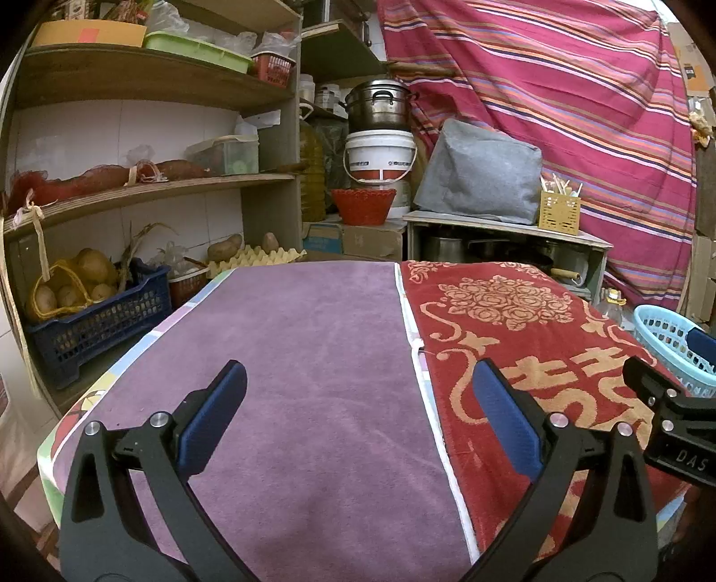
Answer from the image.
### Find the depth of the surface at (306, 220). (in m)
About 0.991 m

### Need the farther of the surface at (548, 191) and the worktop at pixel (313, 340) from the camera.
The surface at (548, 191)

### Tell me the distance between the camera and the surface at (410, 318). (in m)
About 0.355 m

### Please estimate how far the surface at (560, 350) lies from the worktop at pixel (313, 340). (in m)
About 0.297 m

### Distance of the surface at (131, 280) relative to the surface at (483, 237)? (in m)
About 1.162 m

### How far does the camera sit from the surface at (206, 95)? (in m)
About 0.582 m

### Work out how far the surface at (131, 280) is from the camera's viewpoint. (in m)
About 0.523 m

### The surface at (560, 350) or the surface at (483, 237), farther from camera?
The surface at (483, 237)

